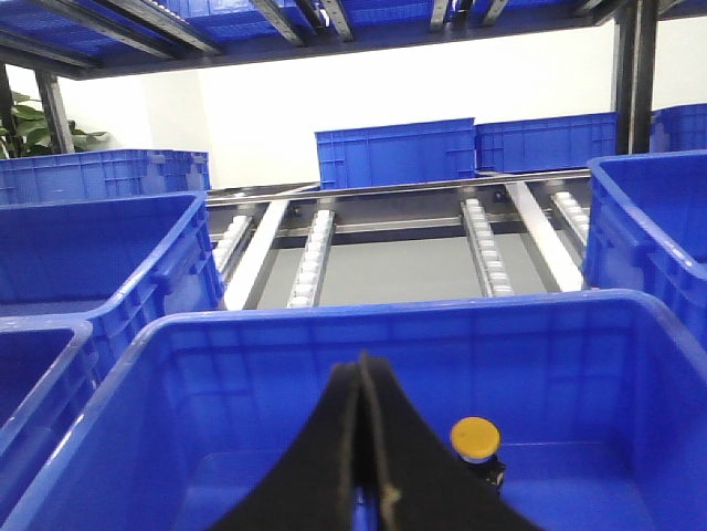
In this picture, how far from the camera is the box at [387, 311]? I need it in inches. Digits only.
18.2
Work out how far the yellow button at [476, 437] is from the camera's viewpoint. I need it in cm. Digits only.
43.6
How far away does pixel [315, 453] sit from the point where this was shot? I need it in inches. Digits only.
3.1
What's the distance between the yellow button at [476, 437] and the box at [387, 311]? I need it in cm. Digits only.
12.2
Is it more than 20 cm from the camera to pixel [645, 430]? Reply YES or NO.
YES.
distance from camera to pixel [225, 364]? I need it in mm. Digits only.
496
